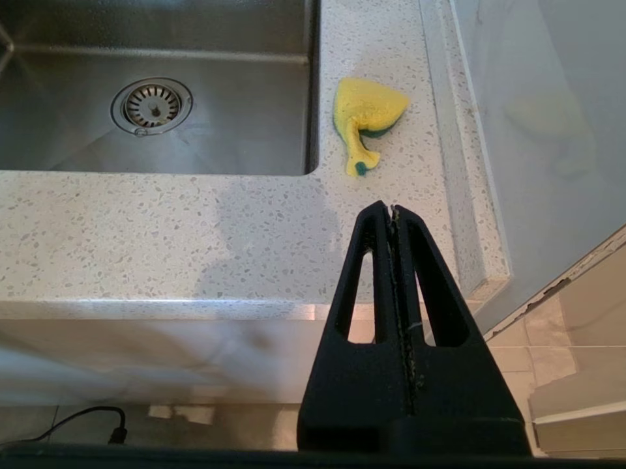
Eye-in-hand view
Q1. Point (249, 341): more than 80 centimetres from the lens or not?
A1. no

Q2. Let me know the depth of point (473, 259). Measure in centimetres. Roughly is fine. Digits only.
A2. 27

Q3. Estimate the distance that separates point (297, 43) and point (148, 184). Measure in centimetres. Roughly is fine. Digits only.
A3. 44

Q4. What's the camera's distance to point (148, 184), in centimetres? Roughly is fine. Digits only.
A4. 32

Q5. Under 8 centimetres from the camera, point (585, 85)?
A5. no

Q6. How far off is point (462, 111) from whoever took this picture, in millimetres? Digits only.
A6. 300

